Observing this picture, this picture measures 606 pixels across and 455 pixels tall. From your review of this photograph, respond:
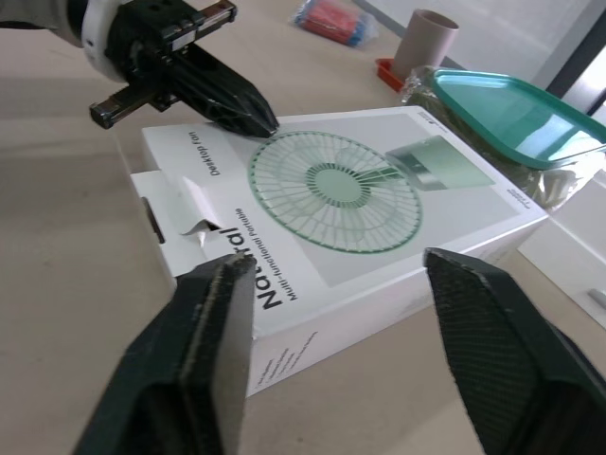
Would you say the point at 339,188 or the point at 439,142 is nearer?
the point at 339,188

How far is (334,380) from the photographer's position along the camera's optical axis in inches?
9.14

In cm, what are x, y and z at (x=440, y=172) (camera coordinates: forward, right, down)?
(26.3, 9.7, -4.0)

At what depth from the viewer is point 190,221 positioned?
0.173 m

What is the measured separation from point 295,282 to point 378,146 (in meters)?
0.143

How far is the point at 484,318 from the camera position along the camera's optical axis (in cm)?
7.2

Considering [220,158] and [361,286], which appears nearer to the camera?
[361,286]

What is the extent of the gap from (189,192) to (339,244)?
3.08 inches

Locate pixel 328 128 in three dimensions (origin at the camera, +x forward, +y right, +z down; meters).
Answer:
(0.267, 0.017, -0.072)

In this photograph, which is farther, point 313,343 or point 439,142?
point 439,142

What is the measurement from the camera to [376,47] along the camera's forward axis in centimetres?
66.9

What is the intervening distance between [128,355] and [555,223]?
0.365 metres

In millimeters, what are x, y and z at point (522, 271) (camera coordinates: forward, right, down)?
(349, 206, 40)

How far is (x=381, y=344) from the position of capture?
0.854 feet

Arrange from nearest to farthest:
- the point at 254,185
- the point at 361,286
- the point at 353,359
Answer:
the point at 361,286, the point at 254,185, the point at 353,359

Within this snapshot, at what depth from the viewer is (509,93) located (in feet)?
1.543

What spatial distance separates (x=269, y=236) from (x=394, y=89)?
18.00 inches

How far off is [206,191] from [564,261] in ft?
1.030

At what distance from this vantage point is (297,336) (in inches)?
6.53

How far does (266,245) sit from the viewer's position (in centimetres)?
17.7

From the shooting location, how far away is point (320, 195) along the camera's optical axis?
0.212m

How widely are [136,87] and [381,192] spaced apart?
6.27 inches

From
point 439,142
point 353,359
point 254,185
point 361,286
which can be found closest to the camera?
point 361,286
